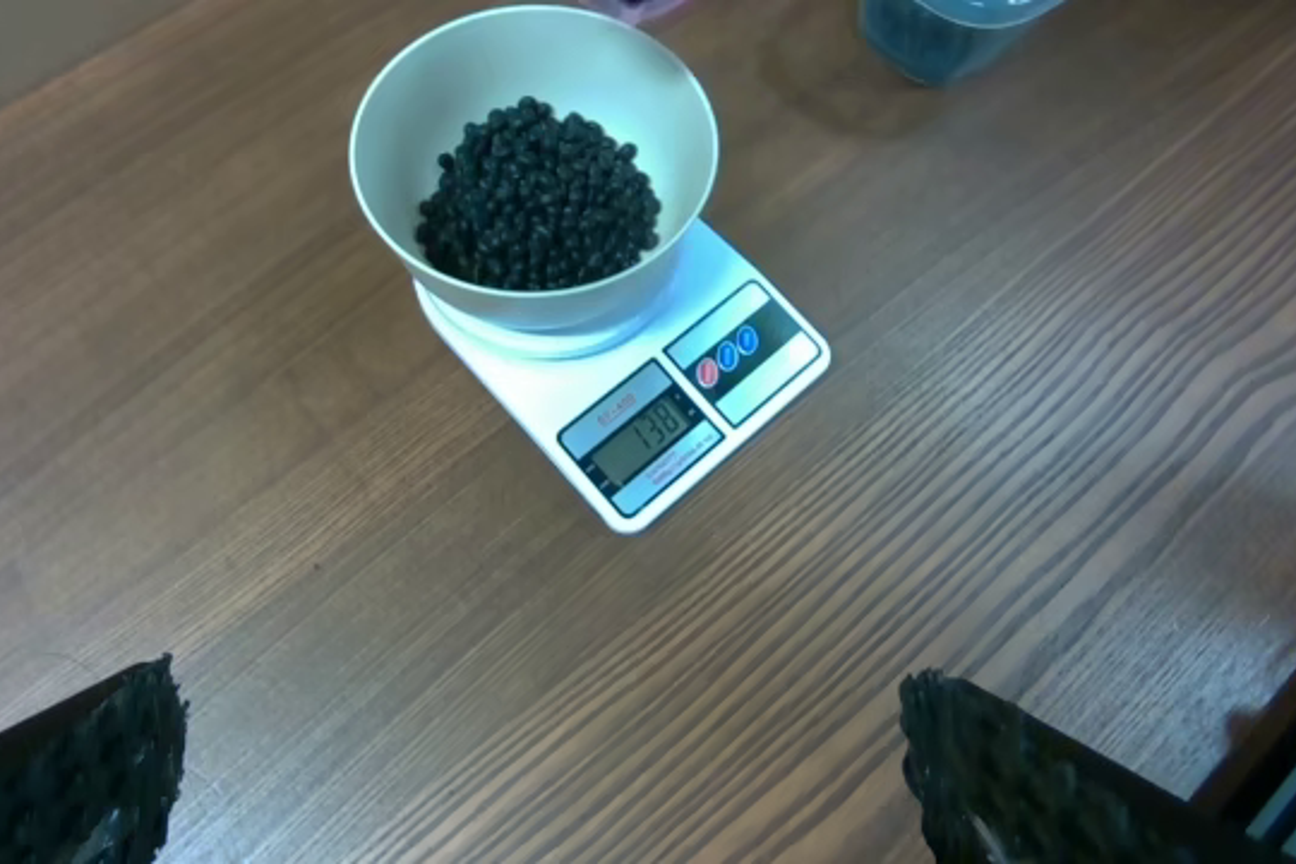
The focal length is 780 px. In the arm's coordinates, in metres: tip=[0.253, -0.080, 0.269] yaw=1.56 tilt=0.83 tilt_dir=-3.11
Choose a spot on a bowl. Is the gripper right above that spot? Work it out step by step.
Bowl: at (562, 56)
Where the gripper would land: (585, 728)
Offset right in the image ≈ -0.009 m
Offset up in the image ≈ 0.320 m
Image right, in the arm's axes = (cos(yaw), sin(yaw)) = (cos(1.56), sin(1.56)) = (0.011, 1.000)
Image up, in the arm's axes = (-sin(yaw), cos(yaw)) = (-1.000, 0.011)
Move = offset right × image right + offset up × image up = -0.009 × (0.011, 1.000) + 0.320 × (-1.000, 0.011) = (-0.320, -0.005) m
New position = tip + move = (0.253, -0.080) + (-0.320, -0.005) = (-0.067, -0.085) m
Length of the move = √((-0.320)² + (-0.005)²) = 0.320 m
Lined up (within 0.02 m)? 0.320 ≥ 0.02, so no
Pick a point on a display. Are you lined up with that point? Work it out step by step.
Display: at (658, 423)
Where the gripper would land: (585, 728)
Offset right in the image ≈ 0.037 m
Offset up in the image ≈ 0.143 m
Image right, in the arm's axes = (cos(yaw), sin(yaw)) = (cos(1.56), sin(1.56)) = (0.011, 1.000)
Image up, in the arm's axes = (-sin(yaw), cos(yaw)) = (-1.000, 0.011)
Move = offset right × image right + offset up × image up = 0.037 × (0.011, 1.000) + 0.143 × (-1.000, 0.011) = (-0.143, 0.039) m
New position = tip + move = (0.253, -0.080) + (-0.143, 0.039) = (0.110, -0.041) m
Length of the move = √((-0.143)² + 0.039²) = 0.148 m
Lined up (within 0.02 m)? 0.148 ≥ 0.02, so no
